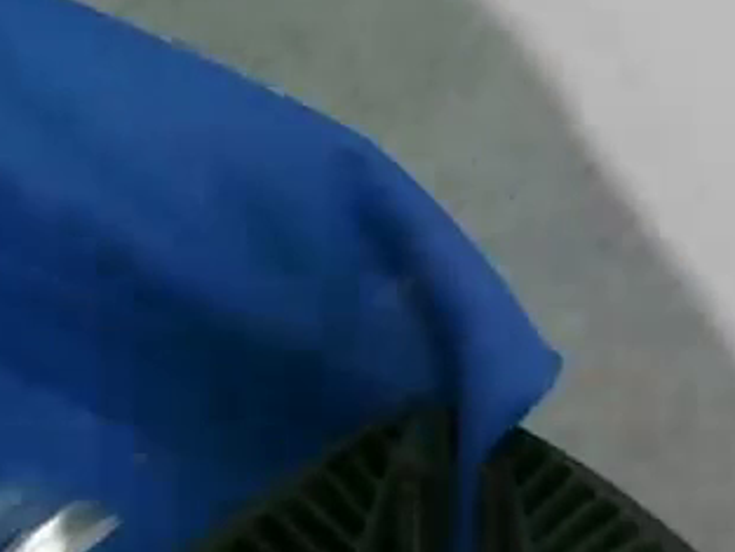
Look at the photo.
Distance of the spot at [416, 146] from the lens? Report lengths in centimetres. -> approx. 32.7 cm
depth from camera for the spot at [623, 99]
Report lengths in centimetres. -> approx. 36.8 cm
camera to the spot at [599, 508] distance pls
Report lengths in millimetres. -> approx. 107 mm
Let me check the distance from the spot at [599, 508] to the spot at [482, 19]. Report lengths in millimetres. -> approx. 275 mm
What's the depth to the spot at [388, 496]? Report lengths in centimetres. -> approx. 11.6 cm
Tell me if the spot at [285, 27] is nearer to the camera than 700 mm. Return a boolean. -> true
